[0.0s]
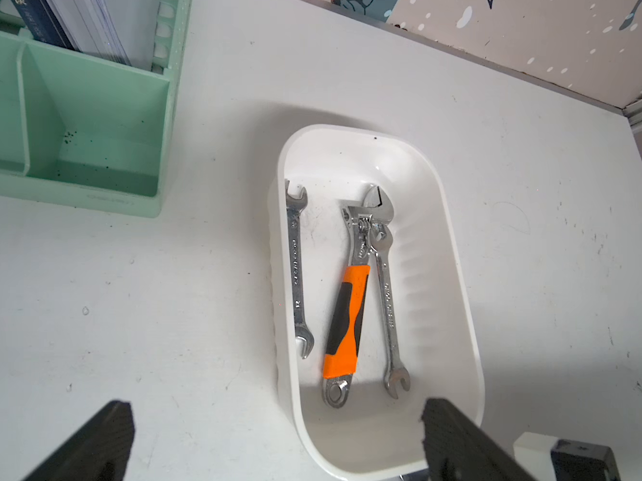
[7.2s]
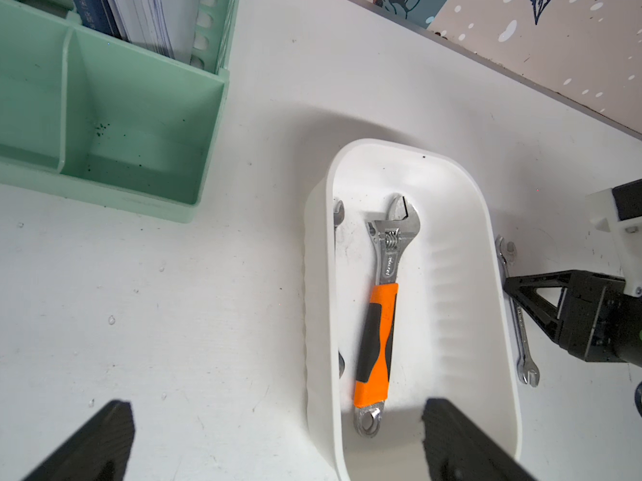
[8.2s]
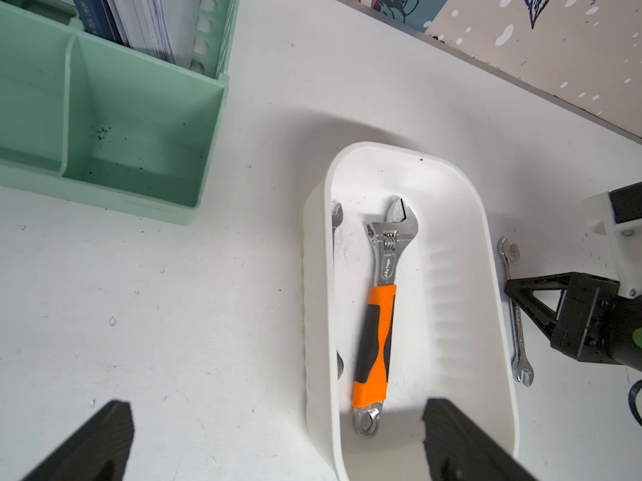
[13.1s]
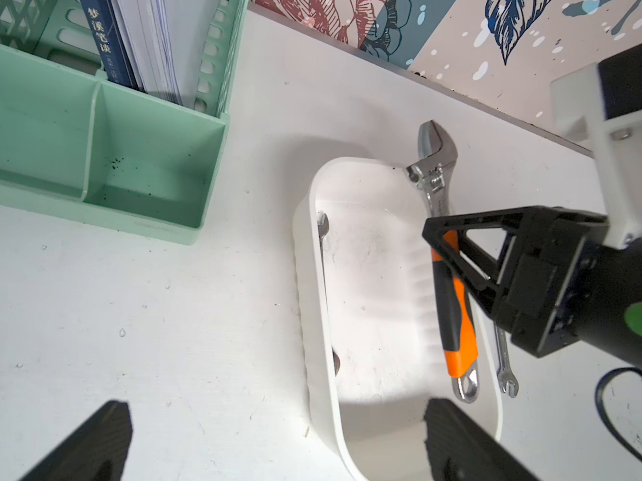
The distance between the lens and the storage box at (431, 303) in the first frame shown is 315 millimeters.
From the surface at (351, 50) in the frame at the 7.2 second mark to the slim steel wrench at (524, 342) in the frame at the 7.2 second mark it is 365 millimeters.
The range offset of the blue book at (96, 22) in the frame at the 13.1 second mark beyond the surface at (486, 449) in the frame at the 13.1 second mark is 76 millimeters.
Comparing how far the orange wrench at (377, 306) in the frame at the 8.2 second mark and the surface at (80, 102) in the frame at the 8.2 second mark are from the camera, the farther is the orange wrench at (377, 306) in the frame at the 8.2 second mark.
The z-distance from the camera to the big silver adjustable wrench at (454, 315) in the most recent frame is 253 millimeters.
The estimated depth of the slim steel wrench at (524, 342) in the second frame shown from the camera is 399 millimeters.
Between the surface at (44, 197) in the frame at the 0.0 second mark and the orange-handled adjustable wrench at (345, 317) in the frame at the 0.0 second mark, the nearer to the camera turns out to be the surface at (44, 197) in the frame at the 0.0 second mark.
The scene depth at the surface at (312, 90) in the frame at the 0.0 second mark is 372 millimeters.
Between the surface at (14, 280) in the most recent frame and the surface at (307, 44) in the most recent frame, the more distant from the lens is the surface at (307, 44) in the most recent frame.
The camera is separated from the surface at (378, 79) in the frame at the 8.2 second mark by 391 millimeters.
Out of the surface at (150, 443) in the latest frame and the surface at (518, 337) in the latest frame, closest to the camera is the surface at (518, 337) in the latest frame.
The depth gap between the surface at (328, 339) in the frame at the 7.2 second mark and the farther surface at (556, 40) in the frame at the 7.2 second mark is 304 millimeters.
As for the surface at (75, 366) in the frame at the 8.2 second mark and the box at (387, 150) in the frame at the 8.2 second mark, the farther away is the box at (387, 150) in the frame at the 8.2 second mark.
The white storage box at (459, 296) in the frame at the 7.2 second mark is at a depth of 317 millimeters.
